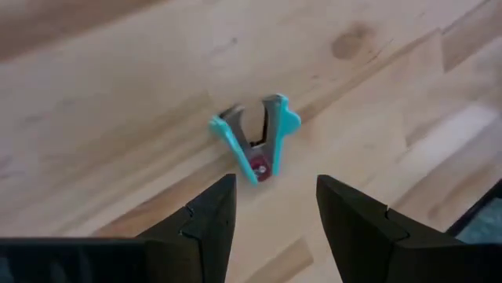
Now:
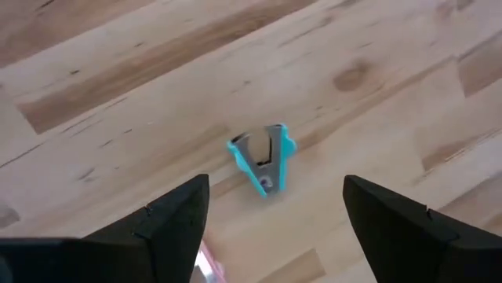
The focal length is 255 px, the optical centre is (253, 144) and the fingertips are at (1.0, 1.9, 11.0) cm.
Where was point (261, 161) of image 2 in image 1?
[254, 140]
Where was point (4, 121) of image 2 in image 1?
out of view
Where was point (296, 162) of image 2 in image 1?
[291, 141]
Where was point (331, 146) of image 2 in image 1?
[326, 121]
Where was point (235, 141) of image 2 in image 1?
[224, 116]
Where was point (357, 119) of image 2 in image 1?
[352, 91]
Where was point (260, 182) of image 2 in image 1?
[252, 167]
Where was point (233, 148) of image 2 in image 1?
[222, 125]
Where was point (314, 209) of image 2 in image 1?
[306, 194]
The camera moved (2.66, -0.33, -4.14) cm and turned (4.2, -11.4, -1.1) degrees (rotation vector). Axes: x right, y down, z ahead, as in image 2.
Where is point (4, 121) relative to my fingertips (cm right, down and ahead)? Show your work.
Match in image 1: out of view, so can't triangulate
Depth by eye ≈ 16.4 cm
Right of the camera ≈ -16.2 cm
Down from the camera ≈ -1.5 cm
Offset = (right, down, depth) - fingertips = (-16.2, -1.5, 16.4) - (1.0, 1.9, 11.0) = (-17.2, -3.4, 5.4) cm
Would the fingertips close on that exact spot? no
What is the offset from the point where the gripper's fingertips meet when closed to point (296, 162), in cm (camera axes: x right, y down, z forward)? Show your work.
Match in image 1: (291, 141)
Lens distortion: small
Corrected for the turn = (291, 141) rotated by (-4.2, 11.4, 1.1) degrees = (345, 161)
Disparity in x = 345 - 296 = 49 px
Pixels from centre = 345 - 253 = 92 px
Depth = (focal length * move right - pixels from centre * move ahead) / disparity = (255 * 2.66 - 92 * (-4.14)) / 49 = (678.3 - (-380.88)) / 49 = 1059.18 / 49 = 21.6 cm
Right of the camera = (x - centre x) * depth / focal length = (296 - 253) * 21.6 / 255 = 3.6 cm
Down from the camera = (y - centre y) * depth / focal length = (162 - 144) * 21.6 / 255 = 1.5 cm
Offset = (right, down, depth) - fingertips = (3.6, 1.5, 21.6) - (1.0, 1.9, 11.0) = (2.6, -0.4, 10.6) cm
Would the fingertips close on that exact spot? no
